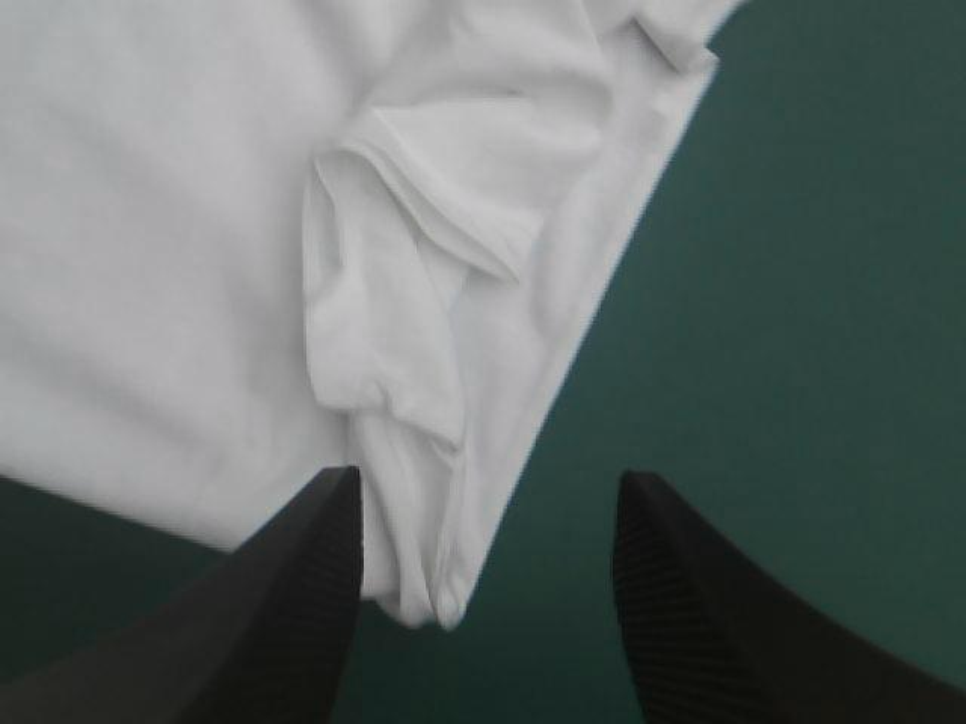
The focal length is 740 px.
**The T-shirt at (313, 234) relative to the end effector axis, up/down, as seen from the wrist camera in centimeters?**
Shift 0.8 cm up to line up.

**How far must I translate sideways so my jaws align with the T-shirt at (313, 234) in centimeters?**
Roughly 6.4 cm left for the T-shirt at (313, 234).

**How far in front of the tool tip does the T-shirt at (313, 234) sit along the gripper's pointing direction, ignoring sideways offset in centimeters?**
About 16.8 cm.

